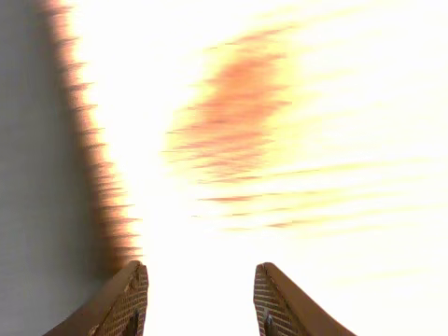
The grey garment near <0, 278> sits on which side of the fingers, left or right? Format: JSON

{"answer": "left"}

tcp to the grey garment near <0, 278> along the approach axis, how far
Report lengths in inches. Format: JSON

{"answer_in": 2.3}

